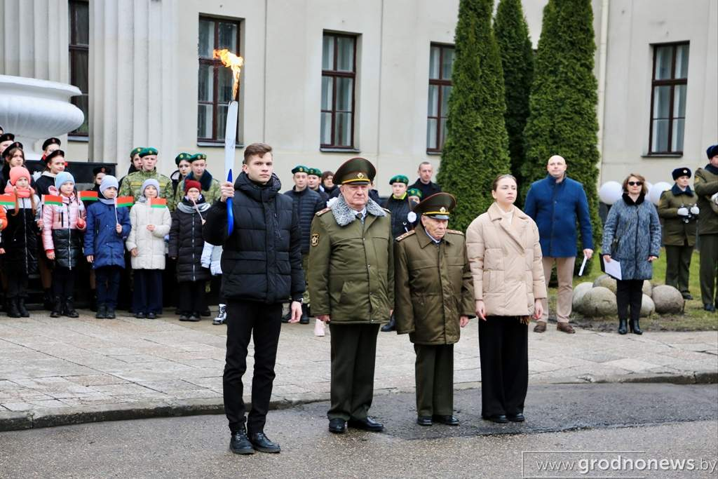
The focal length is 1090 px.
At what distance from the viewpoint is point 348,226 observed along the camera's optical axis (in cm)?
780

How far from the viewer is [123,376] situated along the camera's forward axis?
9.11m

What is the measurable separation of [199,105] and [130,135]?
369 centimetres

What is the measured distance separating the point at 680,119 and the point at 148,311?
1615cm

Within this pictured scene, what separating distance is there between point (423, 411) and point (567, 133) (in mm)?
11884

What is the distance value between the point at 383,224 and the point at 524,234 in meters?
1.28

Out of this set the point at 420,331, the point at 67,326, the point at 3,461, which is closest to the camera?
the point at 3,461

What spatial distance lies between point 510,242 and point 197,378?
2.88 m

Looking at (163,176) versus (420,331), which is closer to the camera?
(420,331)

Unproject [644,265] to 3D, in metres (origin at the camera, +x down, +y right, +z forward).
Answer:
(0.31, 3.40, 12.98)

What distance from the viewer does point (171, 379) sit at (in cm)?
911

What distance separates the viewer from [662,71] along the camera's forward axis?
25391 mm

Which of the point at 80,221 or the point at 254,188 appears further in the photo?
the point at 80,221

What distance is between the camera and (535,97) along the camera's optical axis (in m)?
19.6

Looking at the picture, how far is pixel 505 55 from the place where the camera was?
68.8 feet

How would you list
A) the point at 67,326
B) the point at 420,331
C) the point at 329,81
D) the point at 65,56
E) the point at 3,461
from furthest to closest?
the point at 329,81, the point at 65,56, the point at 67,326, the point at 420,331, the point at 3,461

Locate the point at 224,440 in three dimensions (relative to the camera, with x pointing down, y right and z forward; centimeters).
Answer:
(136, -91, 738)

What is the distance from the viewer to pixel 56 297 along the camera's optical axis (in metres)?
12.5

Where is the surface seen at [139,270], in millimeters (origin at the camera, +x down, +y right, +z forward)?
(365, -2595, 12922)

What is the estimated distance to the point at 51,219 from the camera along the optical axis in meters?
12.4

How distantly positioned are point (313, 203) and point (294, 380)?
4.19 meters

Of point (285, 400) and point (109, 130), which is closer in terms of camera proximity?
point (285, 400)

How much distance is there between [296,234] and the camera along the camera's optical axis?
7395 mm
